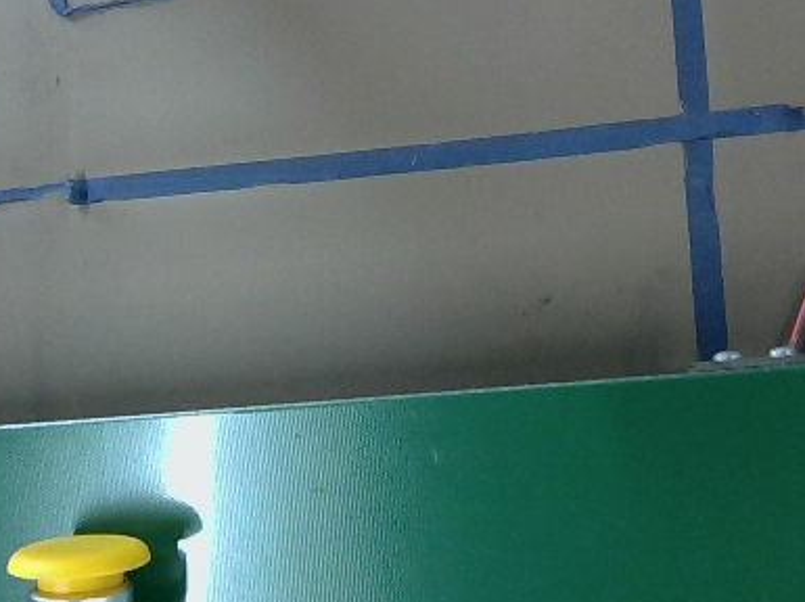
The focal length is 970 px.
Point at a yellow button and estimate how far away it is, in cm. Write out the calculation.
Pixel: (74, 565)
Edge pixels: (7, 566), (136, 566)
Span in pixels = 136 - 7 = 129 px
Actual span ≈ 3.9 cm
Depth = focal length * actual span / span in pixels = 970 * 3.9 / 129 = 29.3 cm
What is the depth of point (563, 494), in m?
0.27
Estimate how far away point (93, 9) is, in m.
0.39
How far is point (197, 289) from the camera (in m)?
0.37
